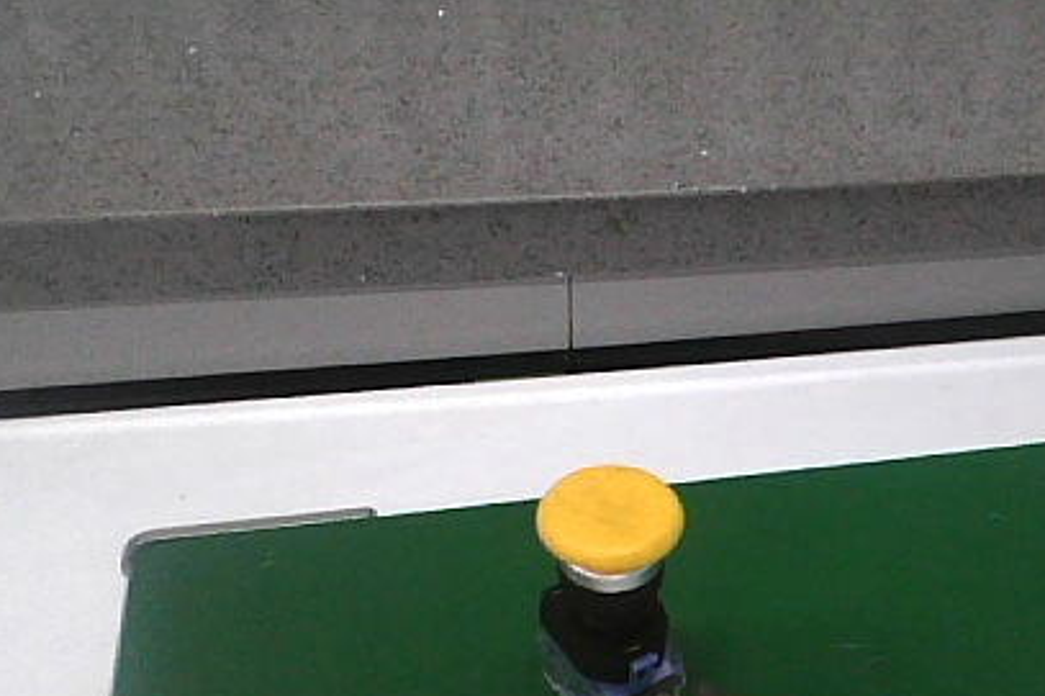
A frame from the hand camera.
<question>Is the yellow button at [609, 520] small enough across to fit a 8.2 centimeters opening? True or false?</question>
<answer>true</answer>
